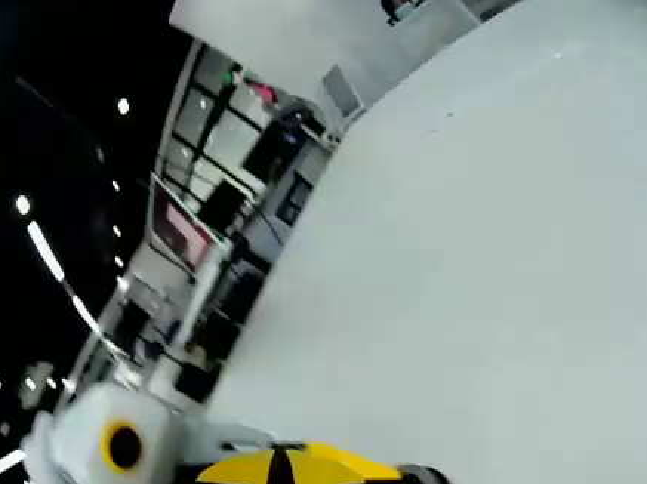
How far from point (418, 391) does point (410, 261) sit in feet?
0.54

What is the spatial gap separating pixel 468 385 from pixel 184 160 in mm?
4440

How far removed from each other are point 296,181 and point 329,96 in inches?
29.85

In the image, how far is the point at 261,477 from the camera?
0.234 feet

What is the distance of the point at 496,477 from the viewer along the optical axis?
0.354 ft

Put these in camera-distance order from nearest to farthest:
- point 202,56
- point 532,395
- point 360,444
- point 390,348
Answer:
point 532,395 → point 360,444 → point 390,348 → point 202,56

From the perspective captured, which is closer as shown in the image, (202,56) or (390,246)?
(390,246)

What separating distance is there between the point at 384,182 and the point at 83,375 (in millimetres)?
5241

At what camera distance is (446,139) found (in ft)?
1.57

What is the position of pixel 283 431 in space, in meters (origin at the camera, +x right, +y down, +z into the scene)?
(-0.043, 0.223, 0.321)

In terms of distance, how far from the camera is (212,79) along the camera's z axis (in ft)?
10.51

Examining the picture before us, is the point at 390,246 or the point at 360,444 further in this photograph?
the point at 390,246

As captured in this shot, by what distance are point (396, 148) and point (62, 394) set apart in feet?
18.25

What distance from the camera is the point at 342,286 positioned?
47.1 centimetres

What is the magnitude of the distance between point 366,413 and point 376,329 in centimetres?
9.5

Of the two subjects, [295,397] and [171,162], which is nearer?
[295,397]

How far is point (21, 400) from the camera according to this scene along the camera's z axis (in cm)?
266.9

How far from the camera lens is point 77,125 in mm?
2603

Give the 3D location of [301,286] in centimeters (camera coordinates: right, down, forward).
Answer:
(-4.8, 9.6, 67.3)

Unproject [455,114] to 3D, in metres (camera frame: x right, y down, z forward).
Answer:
(0.248, -0.243, 0.516)

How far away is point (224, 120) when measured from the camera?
11.418 ft

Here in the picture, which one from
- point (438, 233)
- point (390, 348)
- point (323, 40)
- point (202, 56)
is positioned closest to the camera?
point (390, 348)

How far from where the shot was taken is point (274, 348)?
55.3cm
